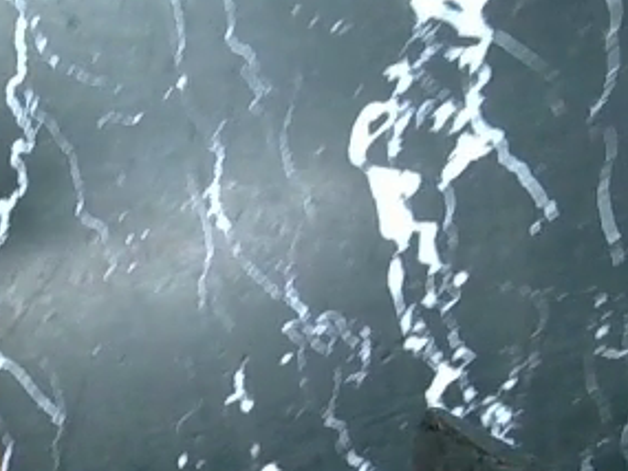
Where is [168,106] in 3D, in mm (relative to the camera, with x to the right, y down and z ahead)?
(-45, -40, 268)

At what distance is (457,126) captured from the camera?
31.5 cm

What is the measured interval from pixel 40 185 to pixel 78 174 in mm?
12

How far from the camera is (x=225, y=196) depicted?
0.282m

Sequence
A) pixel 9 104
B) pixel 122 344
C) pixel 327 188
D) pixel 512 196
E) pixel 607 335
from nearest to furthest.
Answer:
1. pixel 9 104
2. pixel 122 344
3. pixel 327 188
4. pixel 512 196
5. pixel 607 335

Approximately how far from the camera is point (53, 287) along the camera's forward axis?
0.858 ft

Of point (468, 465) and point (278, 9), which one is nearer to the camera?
point (468, 465)

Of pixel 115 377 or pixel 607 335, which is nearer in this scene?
pixel 115 377

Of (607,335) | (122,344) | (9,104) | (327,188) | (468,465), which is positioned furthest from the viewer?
(607,335)

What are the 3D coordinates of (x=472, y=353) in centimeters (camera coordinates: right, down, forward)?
(5.9, 4.5, 33.8)

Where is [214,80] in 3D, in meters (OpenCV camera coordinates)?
(-0.031, -0.048, 0.273)

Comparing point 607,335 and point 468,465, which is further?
point 607,335

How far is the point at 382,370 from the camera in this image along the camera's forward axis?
322 millimetres

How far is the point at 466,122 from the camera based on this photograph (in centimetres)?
31.6

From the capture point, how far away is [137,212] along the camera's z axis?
0.269 m

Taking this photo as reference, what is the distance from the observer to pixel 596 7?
1.081 ft

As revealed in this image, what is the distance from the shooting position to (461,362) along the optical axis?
336mm

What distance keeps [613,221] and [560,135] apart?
44 millimetres

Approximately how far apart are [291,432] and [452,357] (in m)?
0.068

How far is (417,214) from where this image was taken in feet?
1.032

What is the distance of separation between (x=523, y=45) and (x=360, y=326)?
0.367ft

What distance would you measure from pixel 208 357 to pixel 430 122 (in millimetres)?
110

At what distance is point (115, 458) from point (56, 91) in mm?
123
